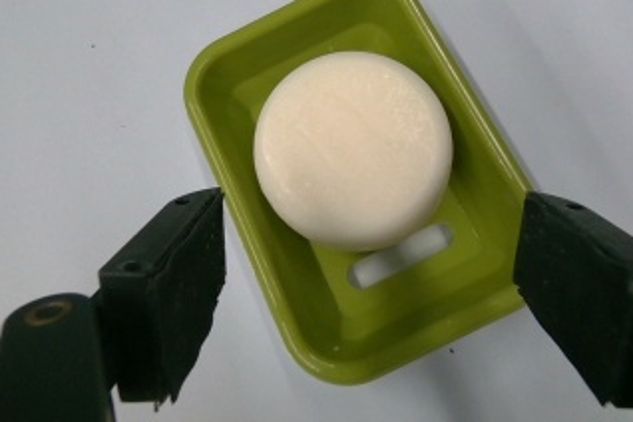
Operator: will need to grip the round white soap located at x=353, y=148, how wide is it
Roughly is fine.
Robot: 60 millimeters
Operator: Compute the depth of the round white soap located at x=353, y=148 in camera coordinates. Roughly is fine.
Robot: 134 millimeters
